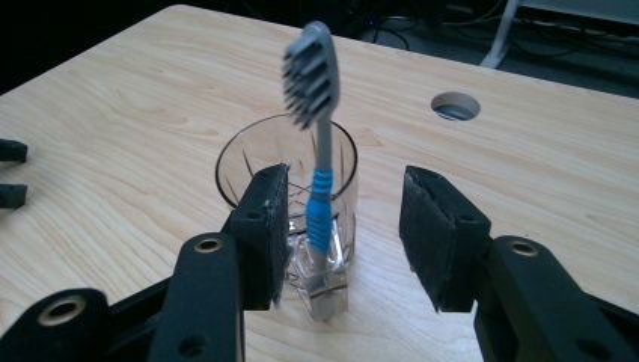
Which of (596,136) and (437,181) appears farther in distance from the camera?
(596,136)

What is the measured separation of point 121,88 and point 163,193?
0.223 metres

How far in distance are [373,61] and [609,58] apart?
1649mm

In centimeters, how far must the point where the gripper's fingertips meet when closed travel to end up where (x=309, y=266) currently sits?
5.6

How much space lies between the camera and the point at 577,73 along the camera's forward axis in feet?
4.599

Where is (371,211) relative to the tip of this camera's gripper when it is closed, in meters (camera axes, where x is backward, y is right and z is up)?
(-0.158, 0.034, -0.019)

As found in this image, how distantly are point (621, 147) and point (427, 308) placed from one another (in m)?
0.240

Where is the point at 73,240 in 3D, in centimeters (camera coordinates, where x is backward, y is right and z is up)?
(-28.2, -21.3, -5.2)

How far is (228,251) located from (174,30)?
57.6 cm

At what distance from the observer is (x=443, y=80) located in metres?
0.376

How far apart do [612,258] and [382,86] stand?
0.260 m

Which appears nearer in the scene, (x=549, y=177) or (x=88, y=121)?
(x=549, y=177)

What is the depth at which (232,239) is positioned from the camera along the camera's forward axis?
7.3 centimetres

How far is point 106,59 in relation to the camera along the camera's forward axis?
1.614 feet

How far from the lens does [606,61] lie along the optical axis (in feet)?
4.726

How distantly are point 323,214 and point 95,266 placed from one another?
226 millimetres

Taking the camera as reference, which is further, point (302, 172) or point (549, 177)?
point (549, 177)

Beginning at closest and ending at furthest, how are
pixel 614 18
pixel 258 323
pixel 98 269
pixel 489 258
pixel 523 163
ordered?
pixel 489 258
pixel 258 323
pixel 98 269
pixel 523 163
pixel 614 18

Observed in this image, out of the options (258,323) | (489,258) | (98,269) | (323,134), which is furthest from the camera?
(98,269)

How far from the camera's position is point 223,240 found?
0.071 metres

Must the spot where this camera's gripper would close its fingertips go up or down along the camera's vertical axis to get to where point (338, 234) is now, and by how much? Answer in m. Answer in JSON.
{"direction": "down", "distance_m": 0.021}

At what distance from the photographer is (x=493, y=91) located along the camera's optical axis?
356mm

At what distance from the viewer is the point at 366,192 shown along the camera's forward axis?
28.4 cm

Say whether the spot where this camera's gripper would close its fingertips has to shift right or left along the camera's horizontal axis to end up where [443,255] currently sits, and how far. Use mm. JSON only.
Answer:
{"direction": "right", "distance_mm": 21}

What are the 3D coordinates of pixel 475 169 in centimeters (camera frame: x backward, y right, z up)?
(-28.9, 13.8, 1.0)

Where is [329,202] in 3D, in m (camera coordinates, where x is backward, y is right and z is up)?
(-0.139, 0.004, -0.009)

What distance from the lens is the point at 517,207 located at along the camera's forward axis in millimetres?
260
